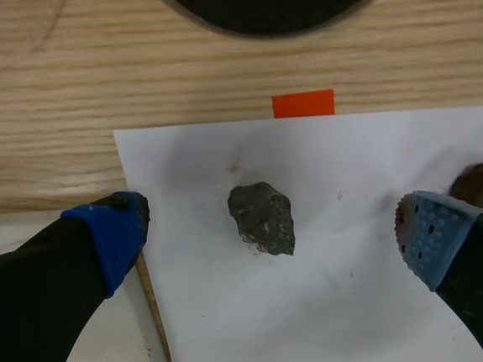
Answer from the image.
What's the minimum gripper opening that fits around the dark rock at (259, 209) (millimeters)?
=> 18 millimeters
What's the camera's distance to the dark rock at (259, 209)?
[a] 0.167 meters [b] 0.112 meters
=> b
